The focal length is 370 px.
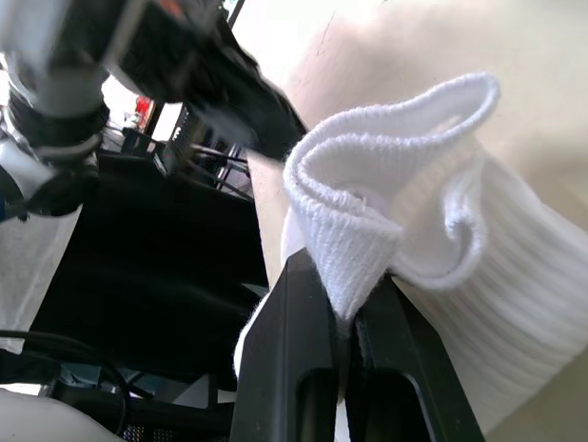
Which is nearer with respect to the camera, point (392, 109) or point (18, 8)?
point (392, 109)

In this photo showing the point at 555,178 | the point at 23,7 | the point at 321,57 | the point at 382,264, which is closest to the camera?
the point at 382,264

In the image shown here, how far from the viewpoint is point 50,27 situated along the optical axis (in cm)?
13.0

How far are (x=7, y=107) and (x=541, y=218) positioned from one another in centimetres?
29.9

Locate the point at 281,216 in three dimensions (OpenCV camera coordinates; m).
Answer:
(-0.008, -0.003, 0.230)

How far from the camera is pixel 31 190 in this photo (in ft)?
0.91

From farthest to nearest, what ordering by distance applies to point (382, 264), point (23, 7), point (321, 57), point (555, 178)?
1. point (321, 57)
2. point (23, 7)
3. point (555, 178)
4. point (382, 264)

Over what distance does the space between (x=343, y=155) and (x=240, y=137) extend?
0.09 metres

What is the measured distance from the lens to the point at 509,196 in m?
0.08

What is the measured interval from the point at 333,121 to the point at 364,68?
0.420 ft

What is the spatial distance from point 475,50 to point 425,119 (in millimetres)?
73

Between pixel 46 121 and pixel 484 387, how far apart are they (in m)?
0.28

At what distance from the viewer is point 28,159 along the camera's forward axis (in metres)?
0.27

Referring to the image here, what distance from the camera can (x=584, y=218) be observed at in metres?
0.08

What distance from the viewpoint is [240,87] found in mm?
151

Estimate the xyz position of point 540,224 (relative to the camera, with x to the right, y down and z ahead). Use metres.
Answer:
(0.053, 0.001, 0.079)

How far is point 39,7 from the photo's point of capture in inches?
4.96

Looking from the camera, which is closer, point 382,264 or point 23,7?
point 382,264

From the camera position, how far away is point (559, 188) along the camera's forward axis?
0.08m

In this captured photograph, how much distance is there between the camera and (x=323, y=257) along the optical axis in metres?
0.06

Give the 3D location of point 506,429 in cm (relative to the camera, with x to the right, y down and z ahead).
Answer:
(4.6, 4.5, 8.0)
